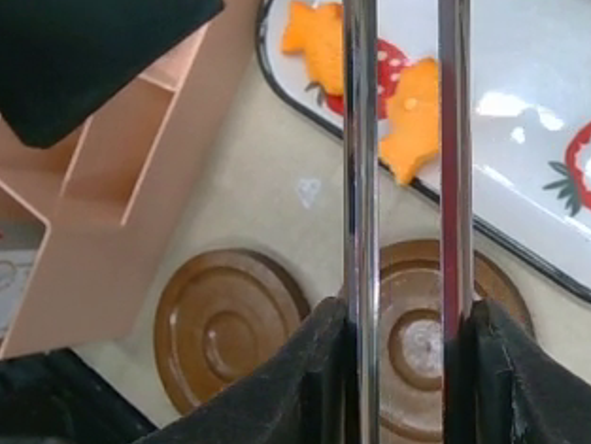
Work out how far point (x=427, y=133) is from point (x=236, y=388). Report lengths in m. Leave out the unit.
0.261
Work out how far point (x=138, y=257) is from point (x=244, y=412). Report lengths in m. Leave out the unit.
0.373
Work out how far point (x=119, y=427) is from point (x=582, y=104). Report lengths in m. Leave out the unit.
0.339
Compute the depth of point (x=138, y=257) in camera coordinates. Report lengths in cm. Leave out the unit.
45.4
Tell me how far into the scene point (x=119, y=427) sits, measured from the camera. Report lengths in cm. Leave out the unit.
48.2
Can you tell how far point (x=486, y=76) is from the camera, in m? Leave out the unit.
0.349
